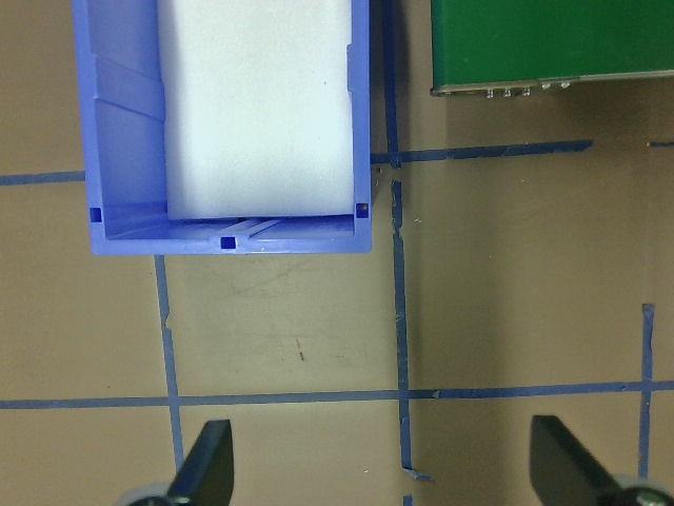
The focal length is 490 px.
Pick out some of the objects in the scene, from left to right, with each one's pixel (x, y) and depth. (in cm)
- blue plastic bin: [121, 86], 37.4 cm
- white foam sheet: [258, 122], 44.1 cm
- green box: [496, 45], 38.4 cm

